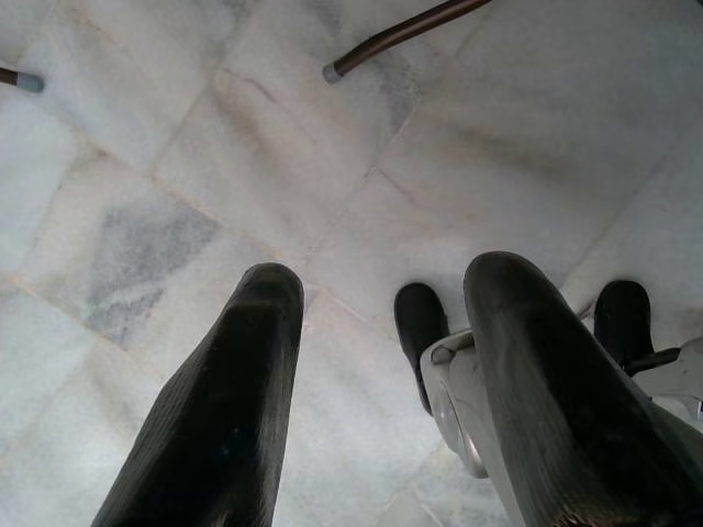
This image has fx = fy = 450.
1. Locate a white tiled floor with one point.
column 221, row 132
